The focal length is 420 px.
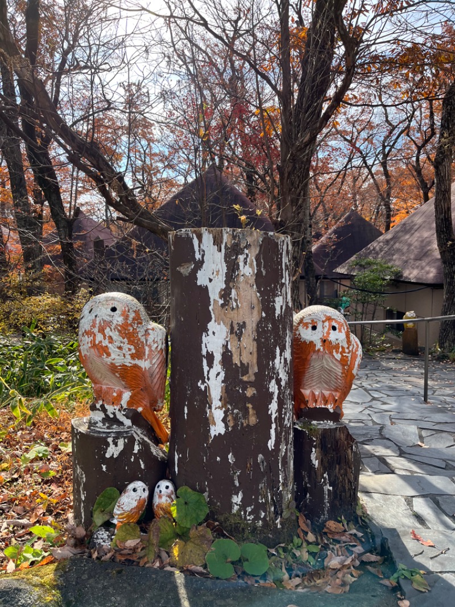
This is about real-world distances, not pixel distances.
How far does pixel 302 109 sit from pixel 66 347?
14.5 ft

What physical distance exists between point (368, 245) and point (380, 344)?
12.9 feet

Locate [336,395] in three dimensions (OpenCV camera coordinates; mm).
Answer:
(645, 541, 2498)

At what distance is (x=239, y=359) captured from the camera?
2.10 m

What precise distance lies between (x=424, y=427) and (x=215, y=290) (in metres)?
3.72

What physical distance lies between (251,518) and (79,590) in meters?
0.83

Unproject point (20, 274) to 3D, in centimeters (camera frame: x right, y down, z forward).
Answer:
(-396, -56, 810)

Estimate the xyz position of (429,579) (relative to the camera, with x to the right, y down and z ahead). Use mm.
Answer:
(984, 1345, 2070)

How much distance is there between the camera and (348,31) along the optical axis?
14.3ft

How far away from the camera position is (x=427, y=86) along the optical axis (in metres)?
7.41

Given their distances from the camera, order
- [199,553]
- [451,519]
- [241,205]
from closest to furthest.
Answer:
[199,553] < [451,519] < [241,205]

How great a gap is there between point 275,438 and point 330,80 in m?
3.87

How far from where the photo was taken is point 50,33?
6.90 metres

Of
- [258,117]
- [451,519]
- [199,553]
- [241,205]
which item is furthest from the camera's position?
[241,205]

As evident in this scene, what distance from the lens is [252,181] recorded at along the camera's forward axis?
7.99 m

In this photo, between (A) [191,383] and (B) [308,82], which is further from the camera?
(B) [308,82]

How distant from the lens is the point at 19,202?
9.31m

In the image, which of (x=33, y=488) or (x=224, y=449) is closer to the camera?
(x=224, y=449)

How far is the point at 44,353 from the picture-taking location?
573 cm

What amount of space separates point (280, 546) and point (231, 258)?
1474 mm

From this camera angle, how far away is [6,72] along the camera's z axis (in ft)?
23.0

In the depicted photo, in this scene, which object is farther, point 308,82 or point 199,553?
point 308,82

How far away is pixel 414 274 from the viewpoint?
34.0 feet
